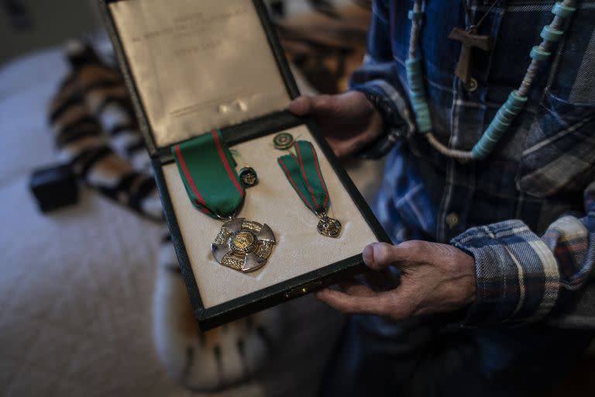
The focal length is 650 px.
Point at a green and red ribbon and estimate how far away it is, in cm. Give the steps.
Pixel: (209, 174)
Edge pixels: (193, 139), (228, 216)
Apparent size = sqrt((228 - 193)^2 + (216 - 139)^2) = 85 px
Real size ≈ 6.8 cm
Distance from the camera = focal length * real size / apparent size = 650 * 6.8 / 85 = 52.0 cm
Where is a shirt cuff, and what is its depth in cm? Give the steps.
Pixel: (509, 274)
Edge pixels: (494, 223), (524, 322)
Apparent size = sqrt((524 - 494)^2 + (322 - 223)^2) = 103 px
Real size ≈ 7.4 cm
Distance from the camera = focal length * real size / apparent size = 650 * 7.4 / 103 = 46.7 cm
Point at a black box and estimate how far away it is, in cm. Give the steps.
Pixel: (54, 187)
Edge pixels: (30, 188), (77, 185)
Apparent size = sqrt((77 - 30)^2 + (188 - 185)^2) = 47 px
Real size ≈ 5.7 cm
Distance from the camera = focal length * real size / apparent size = 650 * 5.7 / 47 = 78.8 cm
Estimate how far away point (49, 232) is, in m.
0.766
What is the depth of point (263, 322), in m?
0.661
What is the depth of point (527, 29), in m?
0.454
